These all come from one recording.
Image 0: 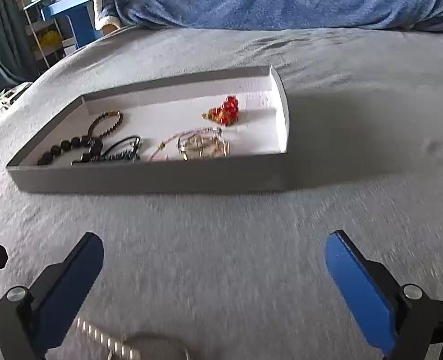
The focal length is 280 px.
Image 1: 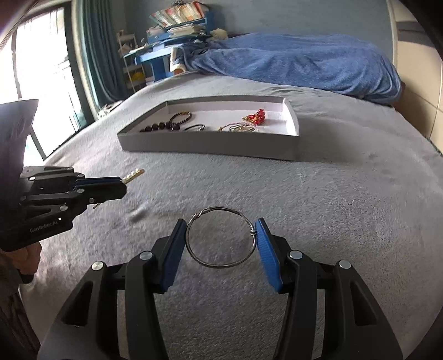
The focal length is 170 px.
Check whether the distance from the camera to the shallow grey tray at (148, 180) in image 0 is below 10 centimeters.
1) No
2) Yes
1)
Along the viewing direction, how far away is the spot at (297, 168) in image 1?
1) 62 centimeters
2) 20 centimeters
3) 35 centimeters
2)
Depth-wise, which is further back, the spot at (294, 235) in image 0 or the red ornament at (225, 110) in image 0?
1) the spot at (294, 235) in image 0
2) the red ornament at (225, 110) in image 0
2)
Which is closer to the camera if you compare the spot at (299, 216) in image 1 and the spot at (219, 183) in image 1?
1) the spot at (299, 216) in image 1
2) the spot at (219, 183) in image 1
1)
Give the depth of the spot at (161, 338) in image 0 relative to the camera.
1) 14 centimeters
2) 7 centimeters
1)
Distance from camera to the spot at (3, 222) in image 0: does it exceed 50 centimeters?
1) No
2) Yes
1)
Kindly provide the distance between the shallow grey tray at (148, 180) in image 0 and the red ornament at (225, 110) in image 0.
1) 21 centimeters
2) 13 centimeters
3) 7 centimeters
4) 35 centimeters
2)
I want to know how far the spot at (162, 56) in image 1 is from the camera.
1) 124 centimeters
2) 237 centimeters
1)
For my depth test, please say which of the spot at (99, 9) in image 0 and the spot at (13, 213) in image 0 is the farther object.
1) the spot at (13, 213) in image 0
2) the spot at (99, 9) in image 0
2)
